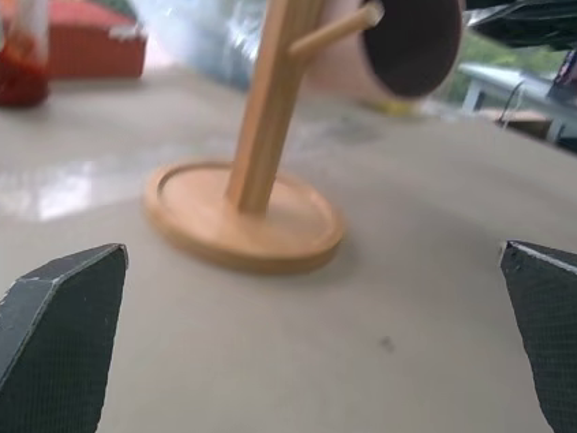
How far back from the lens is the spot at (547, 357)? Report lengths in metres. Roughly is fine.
0.08 metres.
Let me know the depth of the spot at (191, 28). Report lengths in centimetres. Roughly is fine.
Estimated at 58 centimetres.
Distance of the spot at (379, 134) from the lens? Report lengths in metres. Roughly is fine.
The camera is 0.59 metres from the spot at (379, 134).
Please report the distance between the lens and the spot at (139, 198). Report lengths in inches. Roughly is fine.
Looks like 13 inches.
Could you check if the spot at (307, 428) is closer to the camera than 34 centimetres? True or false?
True
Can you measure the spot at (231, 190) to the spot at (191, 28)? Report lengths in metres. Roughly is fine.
The distance is about 0.32 metres.
